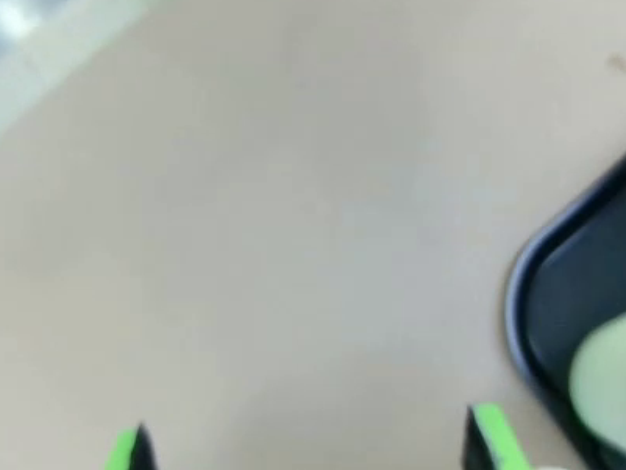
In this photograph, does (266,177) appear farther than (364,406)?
Yes

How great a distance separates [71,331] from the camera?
1.105 ft

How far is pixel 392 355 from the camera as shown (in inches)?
11.91

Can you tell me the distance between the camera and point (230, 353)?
1.042 feet

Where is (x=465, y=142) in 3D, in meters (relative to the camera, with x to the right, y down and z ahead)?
(0.089, -0.053, 0.320)

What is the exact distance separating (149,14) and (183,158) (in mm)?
122

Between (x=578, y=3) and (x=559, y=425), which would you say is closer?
(x=559, y=425)

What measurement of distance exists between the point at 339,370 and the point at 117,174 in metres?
0.189

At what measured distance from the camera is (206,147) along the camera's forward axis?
348 millimetres

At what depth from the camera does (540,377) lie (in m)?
0.282

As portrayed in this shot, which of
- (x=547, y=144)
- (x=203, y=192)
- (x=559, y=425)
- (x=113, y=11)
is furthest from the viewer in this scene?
(x=113, y=11)

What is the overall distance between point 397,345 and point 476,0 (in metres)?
0.223

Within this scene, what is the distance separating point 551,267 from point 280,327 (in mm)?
156

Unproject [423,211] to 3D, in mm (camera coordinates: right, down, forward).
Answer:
(62, -13, 316)

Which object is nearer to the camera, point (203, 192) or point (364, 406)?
point (364, 406)

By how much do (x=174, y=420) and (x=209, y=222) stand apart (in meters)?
0.120

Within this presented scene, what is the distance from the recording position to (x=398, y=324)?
0.306m

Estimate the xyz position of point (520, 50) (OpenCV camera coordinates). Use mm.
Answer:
(131, -114, 327)

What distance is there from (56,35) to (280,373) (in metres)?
1.522

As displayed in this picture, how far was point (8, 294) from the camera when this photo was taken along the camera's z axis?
1.152 feet

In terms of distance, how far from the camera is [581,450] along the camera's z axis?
26.8 cm

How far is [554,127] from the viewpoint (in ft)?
1.027

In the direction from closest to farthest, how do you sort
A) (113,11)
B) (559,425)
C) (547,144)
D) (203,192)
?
(559,425) → (547,144) → (203,192) → (113,11)
